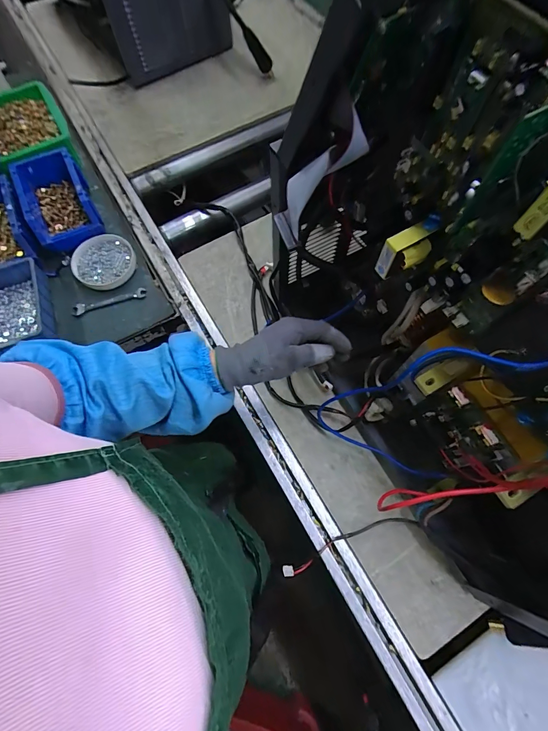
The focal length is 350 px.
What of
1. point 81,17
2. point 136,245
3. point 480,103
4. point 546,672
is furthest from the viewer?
point 81,17

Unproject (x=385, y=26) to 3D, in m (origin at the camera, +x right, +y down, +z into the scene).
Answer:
(0.075, -0.226, 0.230)

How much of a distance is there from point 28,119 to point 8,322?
0.40 m

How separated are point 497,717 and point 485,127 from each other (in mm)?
614

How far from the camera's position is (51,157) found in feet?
1.94

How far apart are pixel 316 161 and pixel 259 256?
1.062 ft

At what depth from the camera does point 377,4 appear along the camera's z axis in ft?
0.74

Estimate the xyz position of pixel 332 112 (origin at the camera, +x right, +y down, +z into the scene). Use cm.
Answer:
(5.1, -22.1, 30.2)

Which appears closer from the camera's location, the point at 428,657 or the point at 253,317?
the point at 428,657

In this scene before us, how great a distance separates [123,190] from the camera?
0.71 m

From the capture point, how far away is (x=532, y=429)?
0.34 m

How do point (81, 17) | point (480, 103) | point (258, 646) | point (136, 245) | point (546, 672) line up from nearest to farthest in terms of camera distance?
point (480, 103), point (546, 672), point (136, 245), point (81, 17), point (258, 646)

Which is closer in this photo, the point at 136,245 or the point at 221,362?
the point at 221,362

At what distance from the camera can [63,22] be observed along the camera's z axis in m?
0.83

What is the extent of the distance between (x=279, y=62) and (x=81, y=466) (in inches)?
40.09

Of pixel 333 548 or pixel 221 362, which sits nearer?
pixel 221 362

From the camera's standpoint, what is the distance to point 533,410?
12.48 inches

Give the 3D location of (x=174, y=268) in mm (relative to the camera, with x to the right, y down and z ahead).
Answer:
(-181, -178, 630)

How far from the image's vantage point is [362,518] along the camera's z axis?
480mm

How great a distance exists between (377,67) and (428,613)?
1.914ft

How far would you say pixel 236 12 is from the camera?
94.6cm

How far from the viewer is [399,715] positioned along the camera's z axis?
87.6 centimetres

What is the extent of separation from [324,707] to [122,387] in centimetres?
111.9
